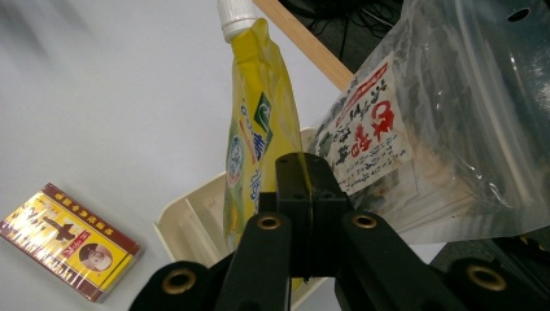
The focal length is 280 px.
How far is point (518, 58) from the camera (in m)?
0.12
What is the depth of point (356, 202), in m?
0.21
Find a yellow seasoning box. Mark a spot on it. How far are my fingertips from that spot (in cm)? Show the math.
Where the fingertips would meet: at (296, 172), depth ≈ 11.2 cm
Yellow seasoning box: at (52, 228), depth ≈ 27.1 cm
Ahead = object depth − fingertip depth = 27.1 − 11.2 = 15.9 cm
Right of the fingertips ≈ -22.4 cm
Down from the fingertips ≈ 6.4 cm
Distance = √(ahead² + right² + down²) = √(15.9² + (-22.4)² + 6.4²) = 28.2 cm
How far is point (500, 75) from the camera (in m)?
0.13
